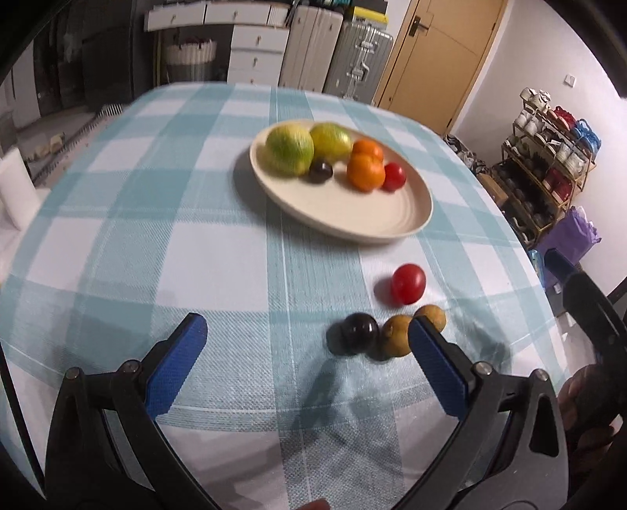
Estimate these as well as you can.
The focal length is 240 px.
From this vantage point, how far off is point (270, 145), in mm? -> 209 millimeters.
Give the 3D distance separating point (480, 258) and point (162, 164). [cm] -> approx 38.1 centimeters
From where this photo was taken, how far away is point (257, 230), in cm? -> I'd say 18.9 centimeters.
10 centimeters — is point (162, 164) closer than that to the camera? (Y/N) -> N
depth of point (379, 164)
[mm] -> Around 231 millimeters.
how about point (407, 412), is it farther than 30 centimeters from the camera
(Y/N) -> N
